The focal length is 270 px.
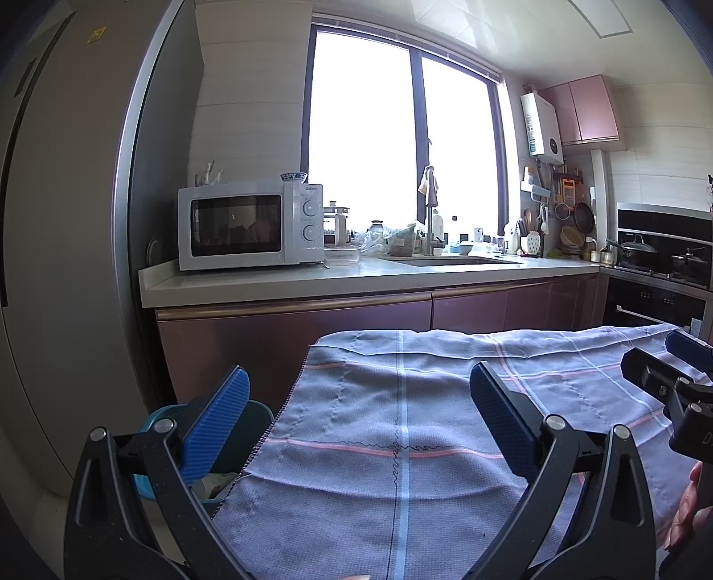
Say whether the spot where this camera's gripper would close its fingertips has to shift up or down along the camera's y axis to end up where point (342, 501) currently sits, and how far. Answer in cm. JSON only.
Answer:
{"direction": "down", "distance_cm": 12.1}

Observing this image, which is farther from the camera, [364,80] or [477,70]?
[477,70]

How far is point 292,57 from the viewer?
38.05 inches

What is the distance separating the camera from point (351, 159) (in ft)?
4.318

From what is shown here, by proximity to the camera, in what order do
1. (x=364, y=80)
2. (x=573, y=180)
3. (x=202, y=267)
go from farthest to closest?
(x=573, y=180), (x=364, y=80), (x=202, y=267)

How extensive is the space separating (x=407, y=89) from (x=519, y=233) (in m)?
1.194

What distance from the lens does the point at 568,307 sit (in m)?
1.116

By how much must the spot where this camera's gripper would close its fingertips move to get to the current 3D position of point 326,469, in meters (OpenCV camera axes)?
(-0.028, 0.113, 0.057)

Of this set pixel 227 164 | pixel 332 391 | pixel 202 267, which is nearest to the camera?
pixel 332 391

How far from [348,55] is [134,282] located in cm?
158.8

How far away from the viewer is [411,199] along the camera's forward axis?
1467mm

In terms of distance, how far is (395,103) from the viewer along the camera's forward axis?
1334 mm

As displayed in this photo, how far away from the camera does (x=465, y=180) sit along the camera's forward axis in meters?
1.610

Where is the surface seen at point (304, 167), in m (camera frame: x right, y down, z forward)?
(-0.269, -0.583, 1.215)

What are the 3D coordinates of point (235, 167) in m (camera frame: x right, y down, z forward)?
(-0.535, -0.515, 1.001)

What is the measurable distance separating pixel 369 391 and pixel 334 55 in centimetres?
170.1

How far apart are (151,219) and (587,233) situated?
2.625 metres

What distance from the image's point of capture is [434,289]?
766 millimetres

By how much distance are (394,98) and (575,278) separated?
1432mm

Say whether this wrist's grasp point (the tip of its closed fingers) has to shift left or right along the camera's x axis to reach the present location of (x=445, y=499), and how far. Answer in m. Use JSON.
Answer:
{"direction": "right", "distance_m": 0.064}

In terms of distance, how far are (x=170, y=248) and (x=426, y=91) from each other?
5.489ft

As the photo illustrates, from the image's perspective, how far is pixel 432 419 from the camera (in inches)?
10.29

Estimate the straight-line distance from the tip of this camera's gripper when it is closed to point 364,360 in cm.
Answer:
25.1

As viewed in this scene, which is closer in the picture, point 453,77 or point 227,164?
point 227,164

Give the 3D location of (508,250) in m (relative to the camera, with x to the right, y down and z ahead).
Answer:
(1.024, -0.259, 1.692)

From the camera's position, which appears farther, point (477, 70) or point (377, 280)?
point (477, 70)

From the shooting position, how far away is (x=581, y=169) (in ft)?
5.256
